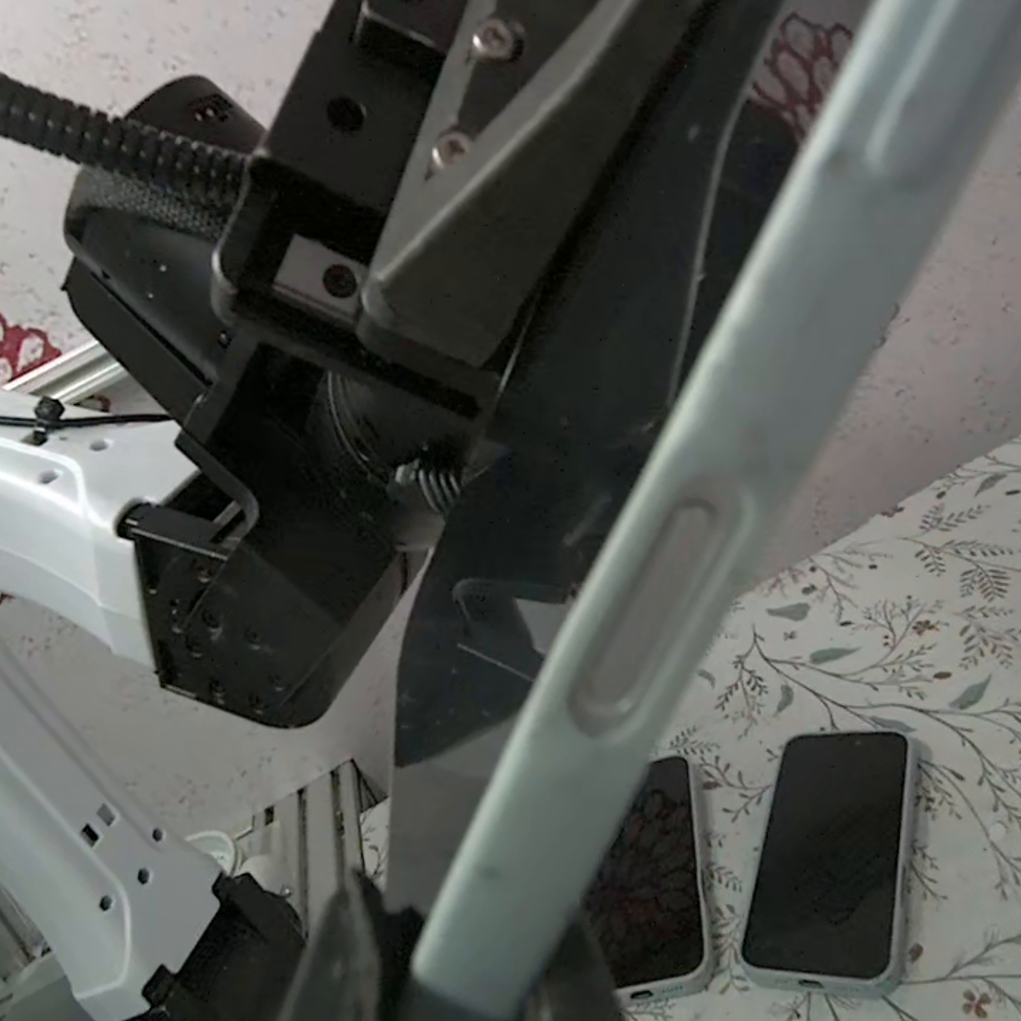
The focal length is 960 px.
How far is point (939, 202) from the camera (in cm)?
6.3
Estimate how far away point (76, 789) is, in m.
0.421
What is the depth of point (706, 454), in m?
0.068
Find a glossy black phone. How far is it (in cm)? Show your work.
Location: (824, 929)
Edge pixels: (761, 852), (906, 865)
Size in the image = √((906 - 761)² + (865 - 852)²) = 146 px
True size ≈ 6.9 cm
Distance = focal length × true size / size in the image = 960 × 6.9 / 146 = 45.4 cm
